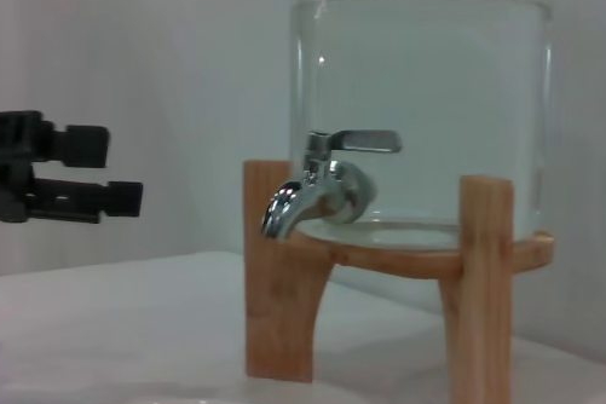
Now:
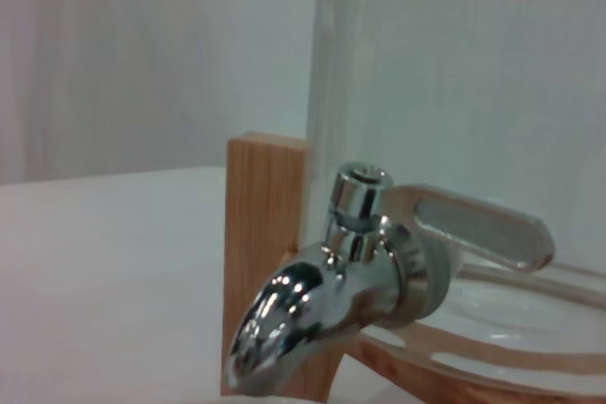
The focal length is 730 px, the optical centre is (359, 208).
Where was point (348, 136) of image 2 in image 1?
[311, 125]
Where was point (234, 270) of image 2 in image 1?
[249, 235]
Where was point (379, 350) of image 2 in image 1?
[338, 247]
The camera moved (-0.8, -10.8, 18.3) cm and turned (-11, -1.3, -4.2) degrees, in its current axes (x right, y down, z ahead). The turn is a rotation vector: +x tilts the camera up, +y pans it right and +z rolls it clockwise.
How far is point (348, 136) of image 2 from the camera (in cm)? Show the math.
In image 1: (311, 125)
Lens distortion: small
Corrected for the turn = (311, 125) rotated by (11, 1.3, 4.2) degrees = (338, -25)
Disparity in y = -25 - 136 = -161 px
Pixels from centre = -25 - 208 = -233 px
Depth = (focal length × move down - pixels from centre × move ahead) / disparity = (730 × (-10.8) - (-233) × 18.3) / (-161) = (-7884 - (-4263.9)) / (-161) = -3620.1 / (-161) = 22.5 cm
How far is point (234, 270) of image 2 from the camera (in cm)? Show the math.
In image 1: (249, 235)
Lens distortion: small
Corrected for the turn = (249, 235) rotated by (11, 1.3, 4.2) degrees = (268, 87)
Disparity in y = 87 - 270 = -183 px
Pixels from centre = 87 - 208 = -121 px
Depth = (focal length × move down - pixels from centre × move ahead) / disparity = (730 × (-10.8) - (-121) × 18.3) / (-183) = (-7884 - (-2214.3)) / (-183) = -5669.7 / (-183) = 31.0 cm
